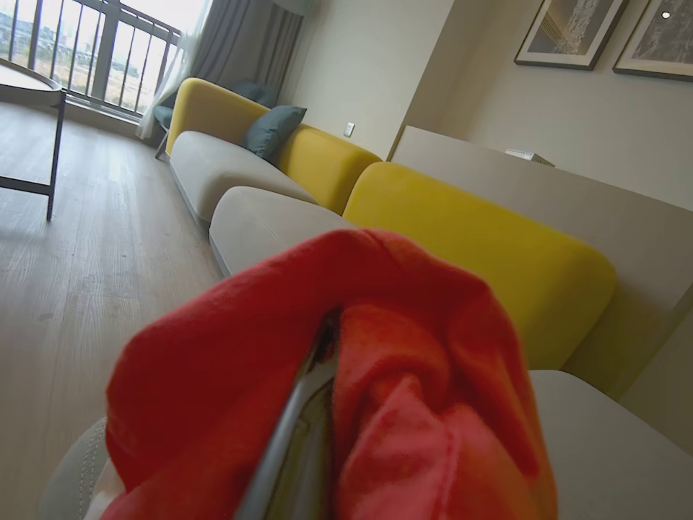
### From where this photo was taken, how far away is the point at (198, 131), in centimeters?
~229.7 cm

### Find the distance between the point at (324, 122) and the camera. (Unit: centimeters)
~249.6 cm

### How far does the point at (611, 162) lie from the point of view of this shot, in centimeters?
~127.9 cm

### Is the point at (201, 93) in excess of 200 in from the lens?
no

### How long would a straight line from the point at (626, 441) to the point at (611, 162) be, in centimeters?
~104.9 cm

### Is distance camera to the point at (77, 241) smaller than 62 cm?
no

